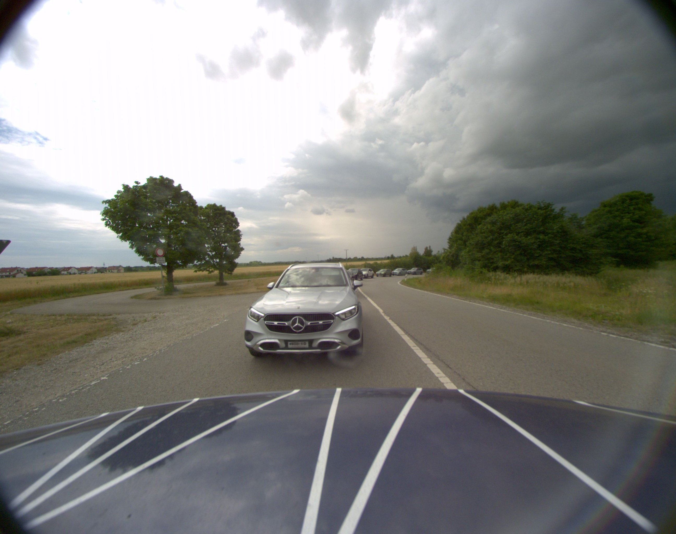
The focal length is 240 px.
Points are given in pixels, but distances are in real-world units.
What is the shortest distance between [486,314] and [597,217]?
38964 mm

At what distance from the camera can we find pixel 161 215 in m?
15.9

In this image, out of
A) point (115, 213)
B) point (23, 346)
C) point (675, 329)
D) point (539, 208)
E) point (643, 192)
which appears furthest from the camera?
point (643, 192)

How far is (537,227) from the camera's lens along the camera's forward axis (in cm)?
1791

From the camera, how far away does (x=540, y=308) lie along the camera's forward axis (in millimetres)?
8728

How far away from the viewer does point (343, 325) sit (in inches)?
141

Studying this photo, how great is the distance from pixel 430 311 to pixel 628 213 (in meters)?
41.2

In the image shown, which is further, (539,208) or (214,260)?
(214,260)

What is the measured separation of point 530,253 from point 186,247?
25534 millimetres

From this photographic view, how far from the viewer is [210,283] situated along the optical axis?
2810cm

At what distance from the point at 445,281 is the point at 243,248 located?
20807mm

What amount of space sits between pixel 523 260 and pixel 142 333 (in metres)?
22.7

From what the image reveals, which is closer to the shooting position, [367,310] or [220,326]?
[220,326]

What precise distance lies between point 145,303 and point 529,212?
89.9ft

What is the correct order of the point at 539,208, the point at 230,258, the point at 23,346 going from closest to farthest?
the point at 23,346
the point at 539,208
the point at 230,258

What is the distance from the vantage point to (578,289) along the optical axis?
508 inches

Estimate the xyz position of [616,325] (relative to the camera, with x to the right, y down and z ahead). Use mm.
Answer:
(7412, 1495, 6358)

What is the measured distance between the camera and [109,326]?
8344 millimetres

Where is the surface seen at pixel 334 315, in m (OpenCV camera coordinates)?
(-0.07, 0.66, 3.45)

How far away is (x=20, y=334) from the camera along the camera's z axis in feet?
23.2

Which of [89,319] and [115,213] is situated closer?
[89,319]

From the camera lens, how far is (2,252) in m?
6.62

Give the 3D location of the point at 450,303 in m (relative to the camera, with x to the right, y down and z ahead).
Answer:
(4.98, 1.52, 10.65)
